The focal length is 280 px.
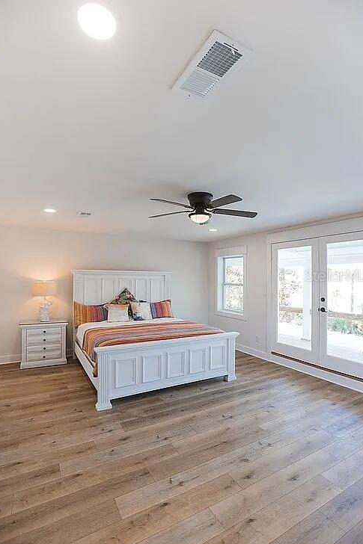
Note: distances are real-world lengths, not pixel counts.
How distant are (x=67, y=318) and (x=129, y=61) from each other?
504 centimetres

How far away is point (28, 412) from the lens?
3.16 m

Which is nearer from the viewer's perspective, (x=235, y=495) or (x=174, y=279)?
(x=235, y=495)

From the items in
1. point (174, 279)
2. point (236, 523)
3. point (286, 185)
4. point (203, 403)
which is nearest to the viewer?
point (236, 523)

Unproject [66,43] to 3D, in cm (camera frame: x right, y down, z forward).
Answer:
(-48, -95, 119)

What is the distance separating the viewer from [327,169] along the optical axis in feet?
8.03

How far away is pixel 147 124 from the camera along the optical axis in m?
1.79

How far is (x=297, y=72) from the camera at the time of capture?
1.33 m

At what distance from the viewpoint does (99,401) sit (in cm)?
327

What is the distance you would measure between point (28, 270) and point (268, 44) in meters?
5.24

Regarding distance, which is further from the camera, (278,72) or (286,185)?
(286,185)

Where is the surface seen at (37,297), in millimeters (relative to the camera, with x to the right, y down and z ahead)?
(-2708, 473, 5299)

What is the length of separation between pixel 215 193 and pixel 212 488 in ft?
8.86

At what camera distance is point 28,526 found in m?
1.70

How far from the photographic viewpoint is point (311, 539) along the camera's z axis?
163 centimetres

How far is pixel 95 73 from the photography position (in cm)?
135

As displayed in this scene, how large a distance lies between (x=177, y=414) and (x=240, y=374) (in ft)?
5.39

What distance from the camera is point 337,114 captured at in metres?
1.66

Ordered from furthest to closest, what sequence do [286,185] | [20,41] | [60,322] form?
[60,322]
[286,185]
[20,41]

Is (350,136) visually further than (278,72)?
Yes

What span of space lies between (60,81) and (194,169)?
128cm

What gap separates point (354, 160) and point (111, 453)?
3.19 m

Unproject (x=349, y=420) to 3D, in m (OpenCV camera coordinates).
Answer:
(1.82, 1.60, 3.00)
